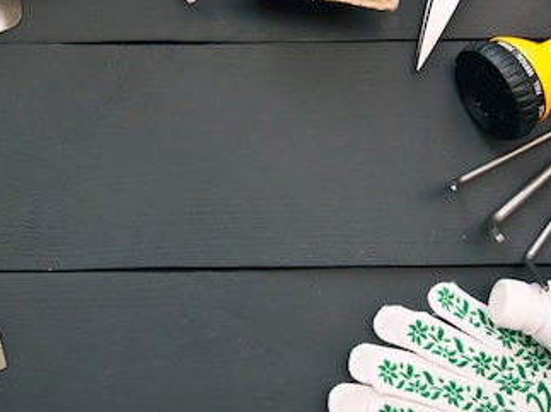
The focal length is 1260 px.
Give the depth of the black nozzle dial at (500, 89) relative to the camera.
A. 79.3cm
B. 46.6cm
A.
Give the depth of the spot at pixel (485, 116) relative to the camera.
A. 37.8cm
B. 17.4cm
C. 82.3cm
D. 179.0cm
C.
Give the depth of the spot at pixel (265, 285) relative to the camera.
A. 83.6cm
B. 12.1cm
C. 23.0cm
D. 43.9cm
A.
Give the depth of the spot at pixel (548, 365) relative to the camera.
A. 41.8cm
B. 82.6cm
B.
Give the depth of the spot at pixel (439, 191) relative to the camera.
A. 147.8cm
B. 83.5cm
B.
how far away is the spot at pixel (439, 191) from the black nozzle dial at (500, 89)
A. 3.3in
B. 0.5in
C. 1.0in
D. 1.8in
A.
